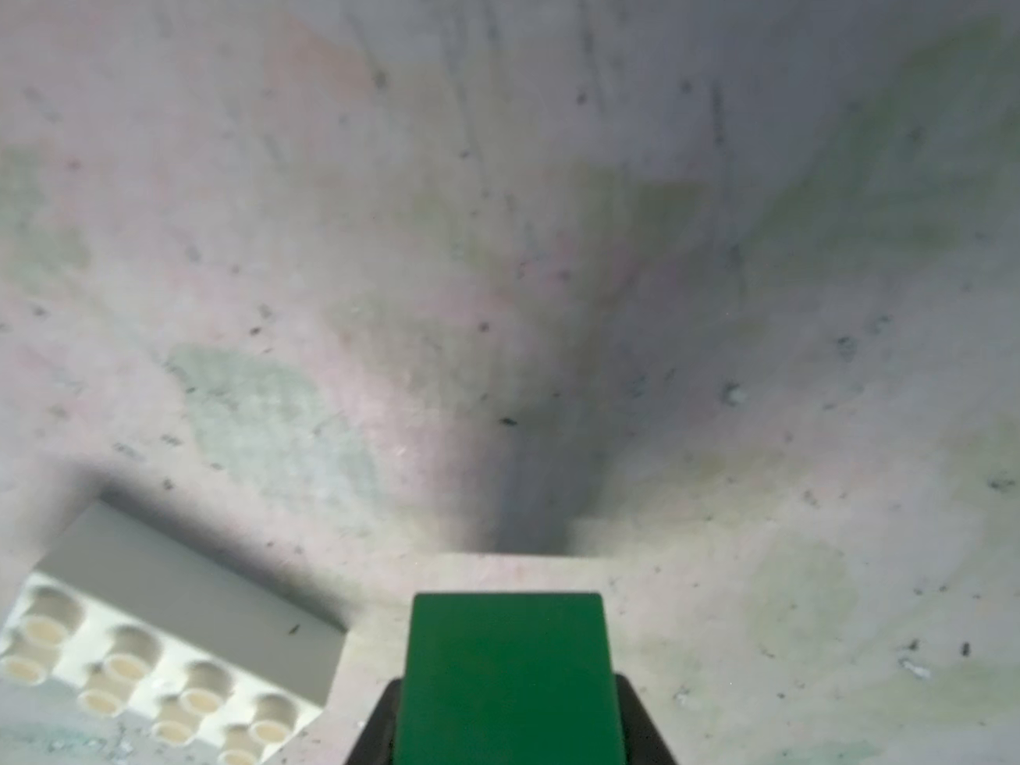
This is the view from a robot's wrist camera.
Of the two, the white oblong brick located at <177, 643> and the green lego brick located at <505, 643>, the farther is the white oblong brick.
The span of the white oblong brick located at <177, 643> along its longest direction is 64 millimetres.
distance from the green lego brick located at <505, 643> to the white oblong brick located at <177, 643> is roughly 74 millimetres
